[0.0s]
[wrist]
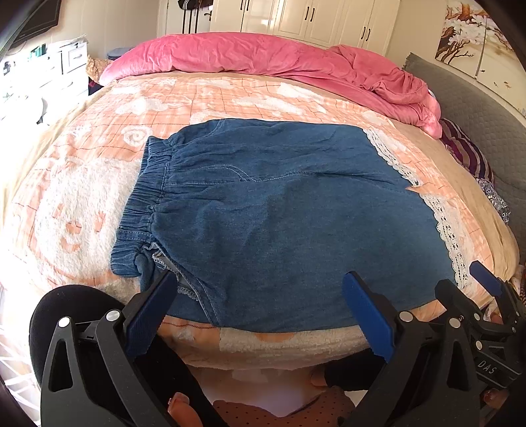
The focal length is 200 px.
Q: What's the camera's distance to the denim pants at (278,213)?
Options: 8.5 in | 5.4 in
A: 8.5 in
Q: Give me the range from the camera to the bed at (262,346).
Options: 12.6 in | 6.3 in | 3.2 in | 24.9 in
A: 6.3 in
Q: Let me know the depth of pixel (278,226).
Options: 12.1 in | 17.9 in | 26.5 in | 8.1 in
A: 8.1 in
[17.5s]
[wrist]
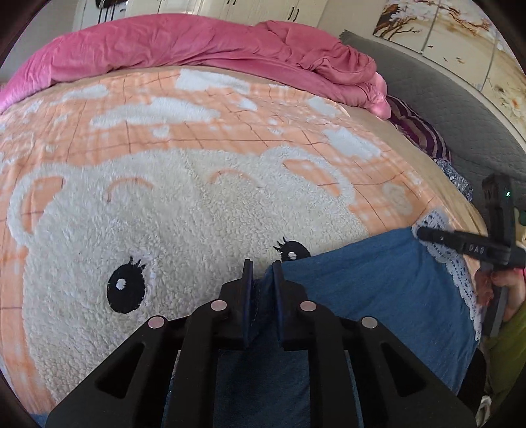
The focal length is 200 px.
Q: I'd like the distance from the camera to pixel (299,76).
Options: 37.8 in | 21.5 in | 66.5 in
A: 21.5 in
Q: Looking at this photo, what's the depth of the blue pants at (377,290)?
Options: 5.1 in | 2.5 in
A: 5.1 in
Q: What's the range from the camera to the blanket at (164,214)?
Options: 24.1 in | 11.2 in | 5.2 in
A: 5.2 in
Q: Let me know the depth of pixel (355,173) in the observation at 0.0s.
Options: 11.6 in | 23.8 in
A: 11.6 in
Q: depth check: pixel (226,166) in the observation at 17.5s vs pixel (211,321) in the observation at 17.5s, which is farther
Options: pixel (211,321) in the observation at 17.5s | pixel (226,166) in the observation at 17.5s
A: pixel (226,166) in the observation at 17.5s
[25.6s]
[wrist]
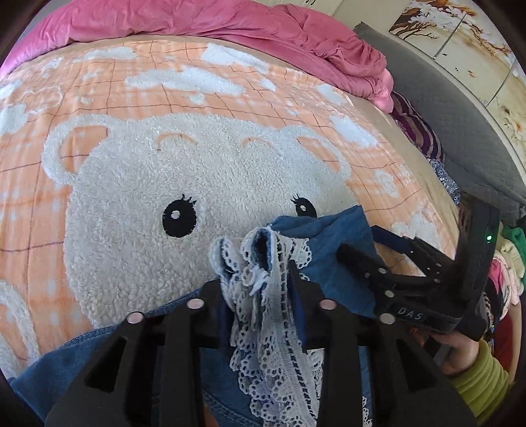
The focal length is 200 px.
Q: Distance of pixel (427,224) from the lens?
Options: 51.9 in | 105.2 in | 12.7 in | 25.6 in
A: 12.7 in
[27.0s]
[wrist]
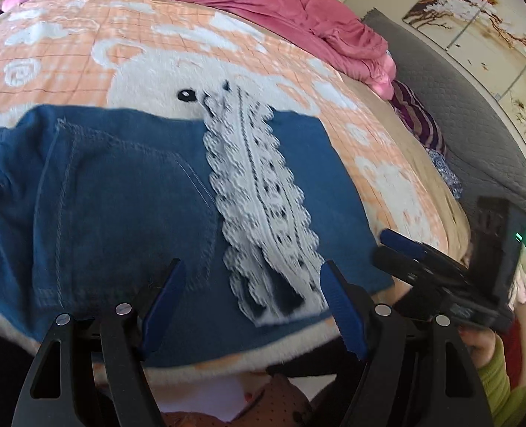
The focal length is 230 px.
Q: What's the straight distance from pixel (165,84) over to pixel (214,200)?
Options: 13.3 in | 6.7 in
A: 6.7 in
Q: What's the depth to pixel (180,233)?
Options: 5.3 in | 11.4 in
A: 5.3 in
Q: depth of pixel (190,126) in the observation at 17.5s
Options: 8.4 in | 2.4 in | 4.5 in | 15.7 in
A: 8.4 in
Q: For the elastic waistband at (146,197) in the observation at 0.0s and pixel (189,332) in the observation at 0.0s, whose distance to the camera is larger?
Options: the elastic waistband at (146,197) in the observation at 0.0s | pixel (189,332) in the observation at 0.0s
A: the elastic waistband at (146,197) in the observation at 0.0s
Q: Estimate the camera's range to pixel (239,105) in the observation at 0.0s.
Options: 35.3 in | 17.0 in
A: 17.0 in
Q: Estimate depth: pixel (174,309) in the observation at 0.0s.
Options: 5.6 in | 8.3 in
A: 5.6 in
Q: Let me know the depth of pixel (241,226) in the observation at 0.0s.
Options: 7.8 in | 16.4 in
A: 7.8 in
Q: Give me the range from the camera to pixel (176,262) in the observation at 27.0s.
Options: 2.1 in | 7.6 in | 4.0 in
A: 4.0 in
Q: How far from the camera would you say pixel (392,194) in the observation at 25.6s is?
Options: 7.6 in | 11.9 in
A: 11.9 in
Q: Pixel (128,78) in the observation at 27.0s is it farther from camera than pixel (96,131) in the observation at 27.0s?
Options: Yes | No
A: Yes
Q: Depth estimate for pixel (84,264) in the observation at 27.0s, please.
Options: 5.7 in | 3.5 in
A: 3.5 in
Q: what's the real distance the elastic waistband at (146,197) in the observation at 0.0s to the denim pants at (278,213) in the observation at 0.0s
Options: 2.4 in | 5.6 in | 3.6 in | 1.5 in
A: 5.6 in
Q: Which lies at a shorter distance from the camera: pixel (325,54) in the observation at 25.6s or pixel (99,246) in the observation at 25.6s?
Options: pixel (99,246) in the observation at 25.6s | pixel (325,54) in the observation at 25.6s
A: pixel (99,246) in the observation at 25.6s
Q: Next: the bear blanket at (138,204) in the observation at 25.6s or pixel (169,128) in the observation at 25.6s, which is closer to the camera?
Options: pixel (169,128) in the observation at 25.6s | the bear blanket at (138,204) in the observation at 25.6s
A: the bear blanket at (138,204) in the observation at 25.6s
